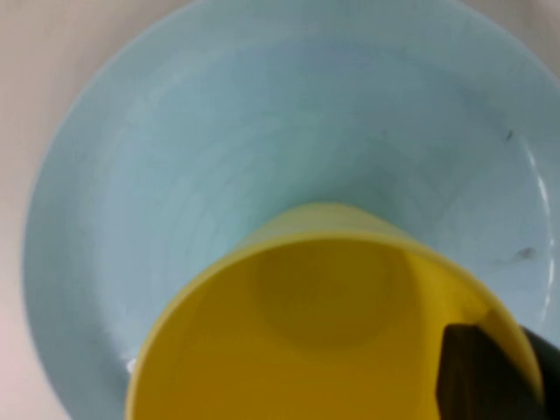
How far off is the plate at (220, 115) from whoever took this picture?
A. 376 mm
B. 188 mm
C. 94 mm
B
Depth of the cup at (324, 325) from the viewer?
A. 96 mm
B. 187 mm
B
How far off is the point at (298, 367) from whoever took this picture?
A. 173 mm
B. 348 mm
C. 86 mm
A
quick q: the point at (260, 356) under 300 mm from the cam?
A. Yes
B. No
A
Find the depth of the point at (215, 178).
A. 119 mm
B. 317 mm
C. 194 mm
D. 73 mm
C
